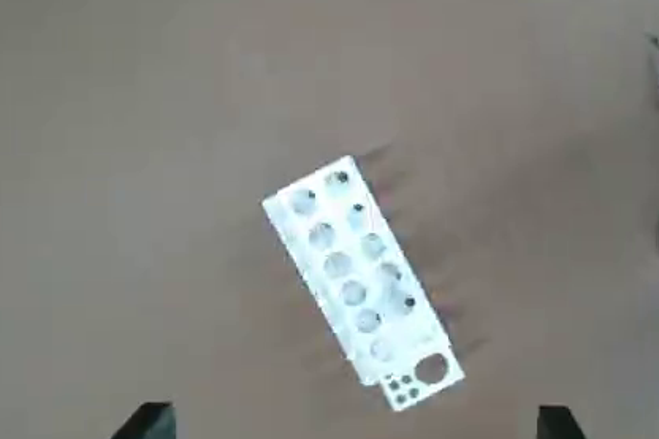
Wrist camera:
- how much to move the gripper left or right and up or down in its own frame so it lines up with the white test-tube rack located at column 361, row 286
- 1.0 inches to the left / 2.3 inches down
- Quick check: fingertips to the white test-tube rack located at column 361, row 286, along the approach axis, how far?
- 14.7 inches
